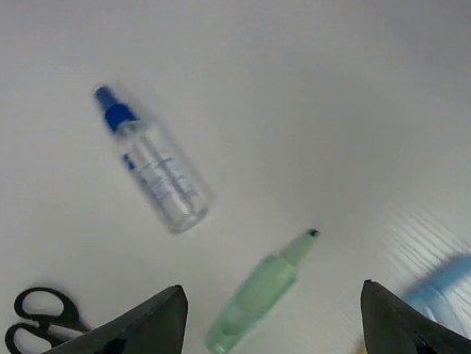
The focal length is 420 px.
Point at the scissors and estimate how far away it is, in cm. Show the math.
Pixel: (68, 318)
Edge pixels: (5, 335), (73, 302)
Apparent size = sqrt((73 - 5)^2 + (335 - 302)^2) = 76 px
True size: about 6.0 cm
Distance from the camera = focal length * true size / apparent size = 420 * 6.0 / 76 = 33.2 cm
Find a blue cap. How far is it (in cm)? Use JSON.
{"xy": [116, 112], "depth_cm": 31.6}
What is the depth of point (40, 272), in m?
0.332
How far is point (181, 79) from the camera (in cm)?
33.8
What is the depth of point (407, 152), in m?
0.317
